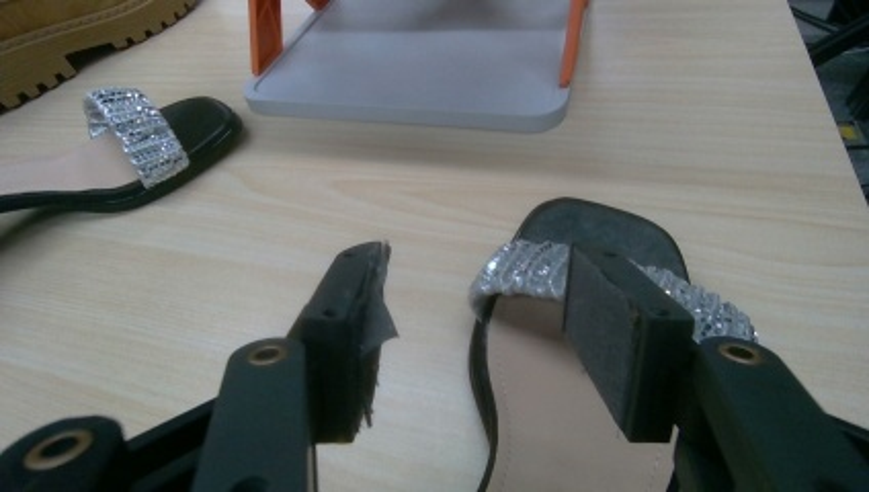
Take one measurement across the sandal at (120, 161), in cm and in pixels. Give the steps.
True size ≈ 8.3 cm
Opposite edges: (119, 88), (121, 209)
Apparent size = sqrt((121 - 119)^2 + (209 - 88)^2) = 121 px
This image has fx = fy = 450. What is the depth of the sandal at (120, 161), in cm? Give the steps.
Depth = focal length * true size / apparent size = 450 * 8.3 / 121 = 30.9 cm
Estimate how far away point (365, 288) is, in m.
0.084
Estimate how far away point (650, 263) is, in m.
0.187
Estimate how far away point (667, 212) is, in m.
0.211
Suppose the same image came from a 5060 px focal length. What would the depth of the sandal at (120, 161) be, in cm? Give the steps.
Depth = focal length * true size / apparent size = 5060 * 8.3 / 121 = 347.1 cm
